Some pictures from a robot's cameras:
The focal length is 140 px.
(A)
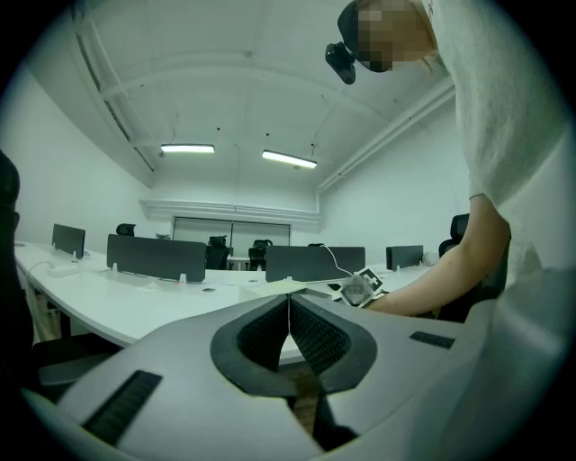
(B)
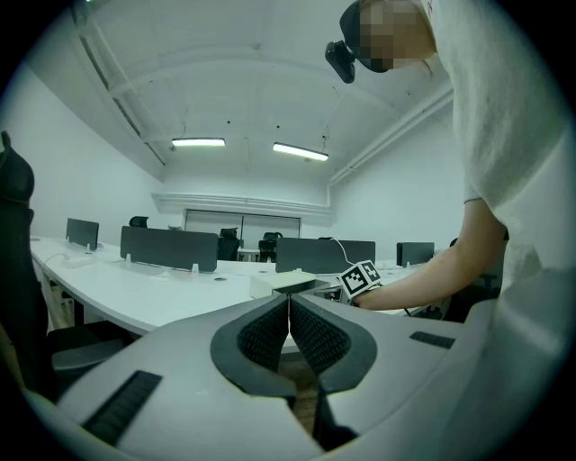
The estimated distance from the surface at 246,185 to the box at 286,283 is 3.8 m.
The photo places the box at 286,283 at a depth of 0.4 m.
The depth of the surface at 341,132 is 2.6 m.
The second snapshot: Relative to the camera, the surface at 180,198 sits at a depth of 3.1 m.
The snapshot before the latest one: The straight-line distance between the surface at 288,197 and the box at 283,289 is 3.8 m.
